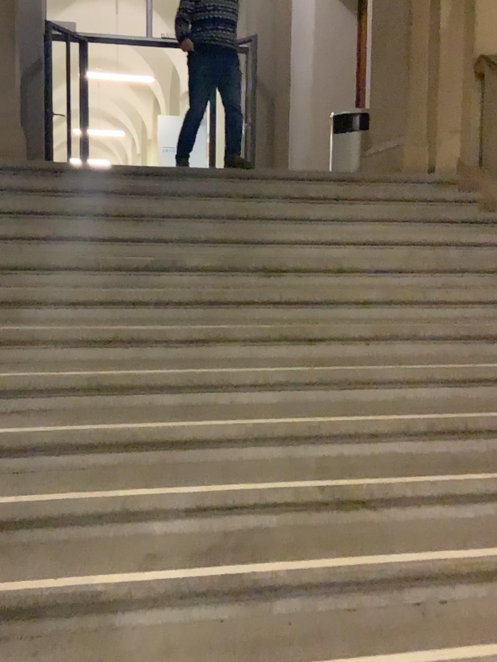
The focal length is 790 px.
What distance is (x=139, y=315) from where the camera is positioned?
12.1ft

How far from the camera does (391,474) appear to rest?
118 inches

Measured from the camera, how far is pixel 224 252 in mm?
4362

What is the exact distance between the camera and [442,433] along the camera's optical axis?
10.6ft

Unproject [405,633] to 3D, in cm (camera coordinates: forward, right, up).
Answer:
(240, 47, -90)

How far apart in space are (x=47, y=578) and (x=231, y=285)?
203 cm

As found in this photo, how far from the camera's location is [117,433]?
3017 mm

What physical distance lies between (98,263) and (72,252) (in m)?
0.18

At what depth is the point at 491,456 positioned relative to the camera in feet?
10.3

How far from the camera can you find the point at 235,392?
3346 millimetres

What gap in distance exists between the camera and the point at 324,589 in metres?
2.53

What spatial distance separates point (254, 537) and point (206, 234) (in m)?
2.29

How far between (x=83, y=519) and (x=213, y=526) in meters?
0.43

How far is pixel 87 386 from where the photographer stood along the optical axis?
3.25 meters

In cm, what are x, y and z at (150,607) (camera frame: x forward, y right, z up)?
(242, -30, -84)

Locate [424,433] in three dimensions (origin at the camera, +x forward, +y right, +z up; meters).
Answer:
(3.24, 0.71, -0.42)
